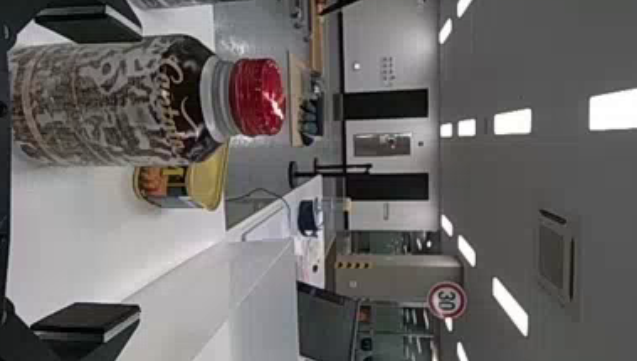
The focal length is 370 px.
I want to know how far point (x=288, y=156) is from the camera.
approx. 4.47 metres
I want to know how far point (x=545, y=76) is from the camera.
approx. 3.78 metres
I want to know how far point (x=422, y=214) is from the camera.
approx. 10.42 metres
I want to know how far point (x=121, y=232) is from the camera.
approx. 0.27 metres
I want to know how far point (x=419, y=44) is from the camera.
approx. 9.94 metres
I want to know how far point (x=471, y=19) is from the camera.
approx. 6.73 metres
From the camera, how far is point (x=449, y=239)?
approx. 8.96 metres
